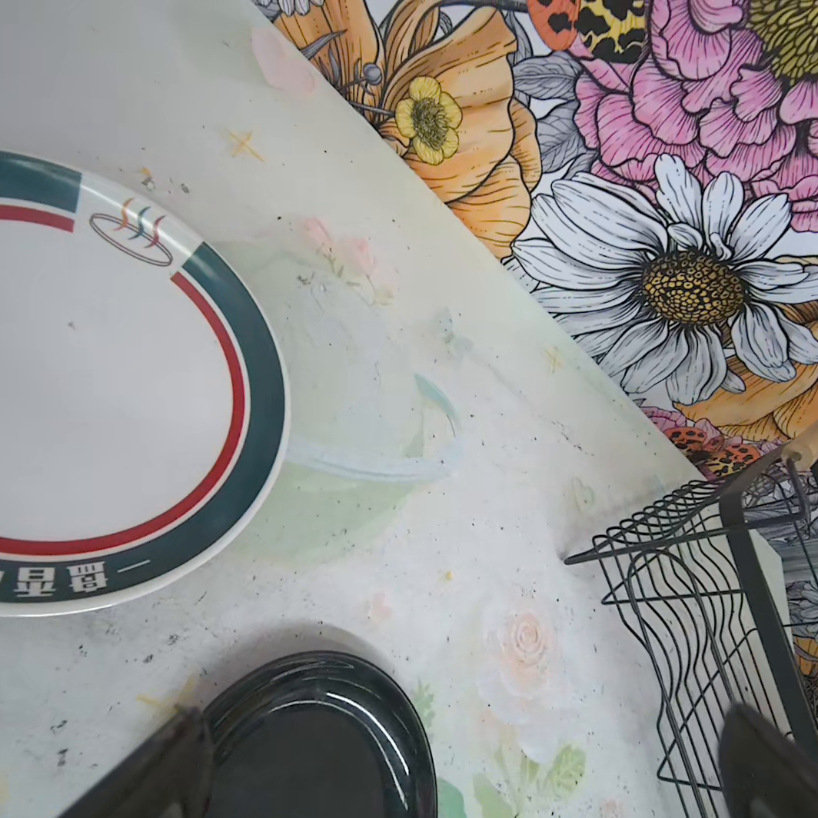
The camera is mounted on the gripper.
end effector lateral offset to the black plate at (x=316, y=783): left by 3 inches
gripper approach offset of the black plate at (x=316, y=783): 4 inches
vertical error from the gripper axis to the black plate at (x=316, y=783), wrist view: down by 7 inches
